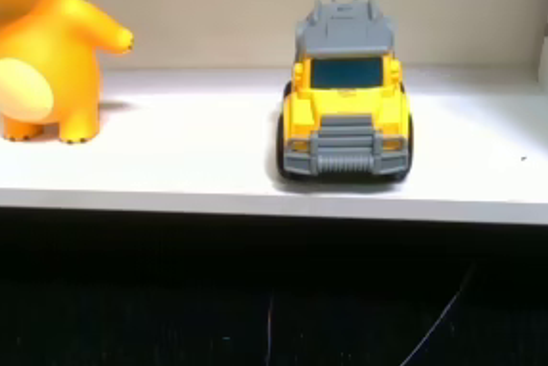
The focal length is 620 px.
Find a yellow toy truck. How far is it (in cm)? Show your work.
Pixel: (345, 135)
Edges: (286, 91), (405, 91)
Apparent span = 405 - 286 = 119 px
Actual span ≈ 5.3 cm
Depth = focal length * actual span / apparent span = 620 * 5.3 / 119 = 27.6 cm
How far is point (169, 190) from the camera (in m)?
0.308
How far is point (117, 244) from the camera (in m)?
0.446
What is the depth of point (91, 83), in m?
0.356
